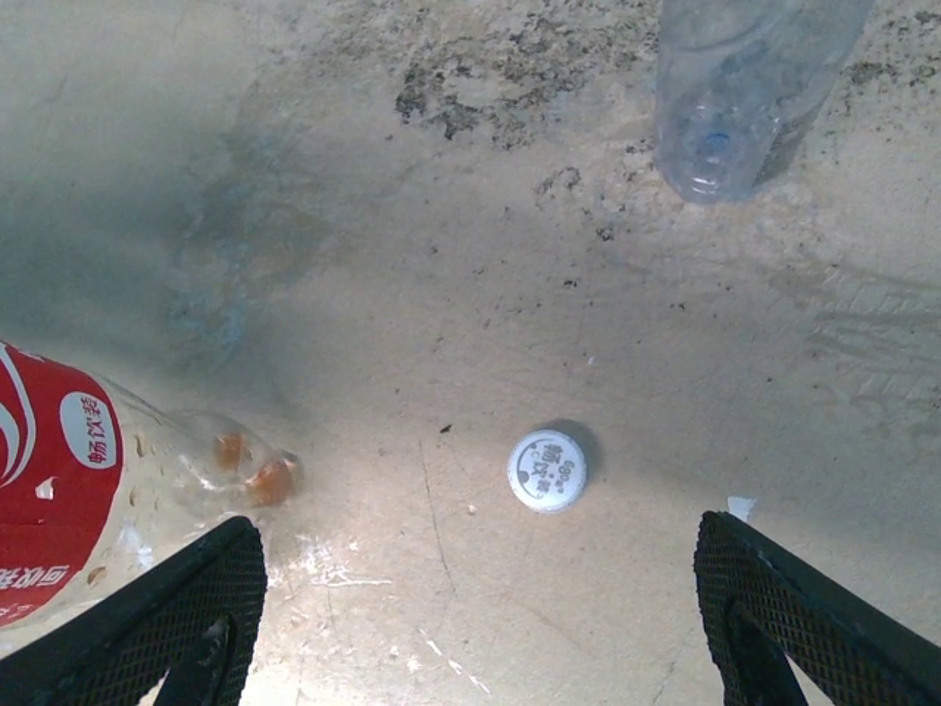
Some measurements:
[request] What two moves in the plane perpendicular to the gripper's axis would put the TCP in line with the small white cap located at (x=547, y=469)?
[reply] 25 mm right, 63 mm down.
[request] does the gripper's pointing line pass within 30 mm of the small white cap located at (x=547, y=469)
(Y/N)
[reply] N.
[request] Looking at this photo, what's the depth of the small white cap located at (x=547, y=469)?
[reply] Around 210 mm.
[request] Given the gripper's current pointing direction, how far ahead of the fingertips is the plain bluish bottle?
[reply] Around 110 mm.
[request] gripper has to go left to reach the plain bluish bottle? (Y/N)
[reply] N.
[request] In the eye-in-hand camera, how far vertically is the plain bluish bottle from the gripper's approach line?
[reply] 69 mm up.
